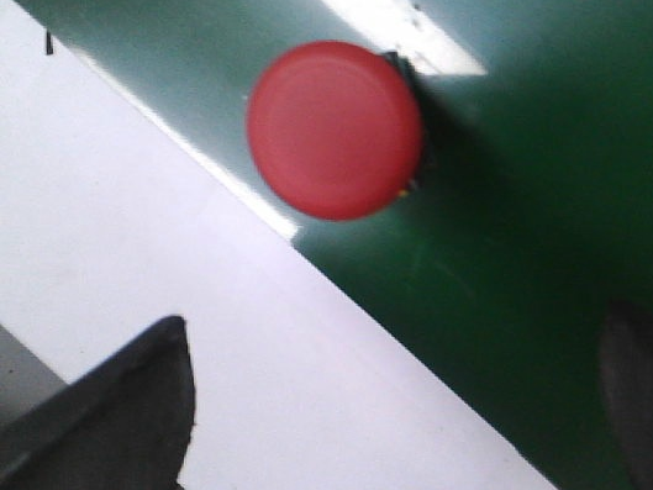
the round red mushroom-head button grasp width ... 4.0 cm
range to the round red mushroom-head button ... 13.5 cm
